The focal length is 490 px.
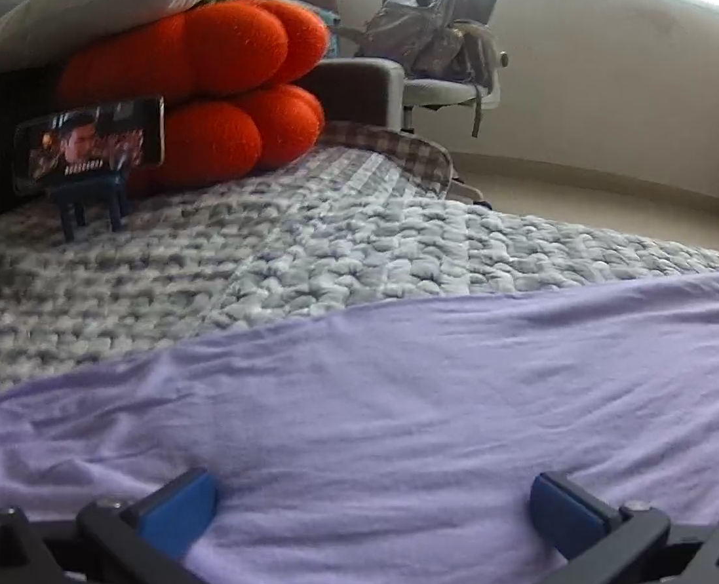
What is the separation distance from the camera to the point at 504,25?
1.962 meters

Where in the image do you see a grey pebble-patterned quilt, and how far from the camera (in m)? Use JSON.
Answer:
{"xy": [310, 240], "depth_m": 0.345}

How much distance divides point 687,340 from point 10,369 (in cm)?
40.0

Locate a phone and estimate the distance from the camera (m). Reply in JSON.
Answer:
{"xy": [92, 142], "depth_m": 0.426}

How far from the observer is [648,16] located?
175.0 cm

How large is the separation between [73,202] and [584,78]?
223.6 cm

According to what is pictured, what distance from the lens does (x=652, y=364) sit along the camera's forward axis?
20.5cm

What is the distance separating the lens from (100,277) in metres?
0.350

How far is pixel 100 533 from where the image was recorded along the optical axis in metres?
0.078

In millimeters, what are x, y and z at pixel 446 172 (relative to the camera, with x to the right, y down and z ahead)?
(136, -193, 761)

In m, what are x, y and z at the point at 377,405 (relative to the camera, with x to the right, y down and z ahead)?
(0.007, 0.041, 0.175)

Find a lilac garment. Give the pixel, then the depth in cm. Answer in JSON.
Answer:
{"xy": [376, 396], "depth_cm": 18.0}

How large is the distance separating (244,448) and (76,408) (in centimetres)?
9.9

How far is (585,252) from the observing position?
337mm

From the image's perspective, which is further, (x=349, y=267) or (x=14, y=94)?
(x=14, y=94)

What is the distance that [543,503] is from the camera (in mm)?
125

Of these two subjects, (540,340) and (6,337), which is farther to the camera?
(6,337)

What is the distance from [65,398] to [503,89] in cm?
229.0

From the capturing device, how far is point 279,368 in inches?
7.77

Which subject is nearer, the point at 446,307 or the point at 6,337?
the point at 446,307
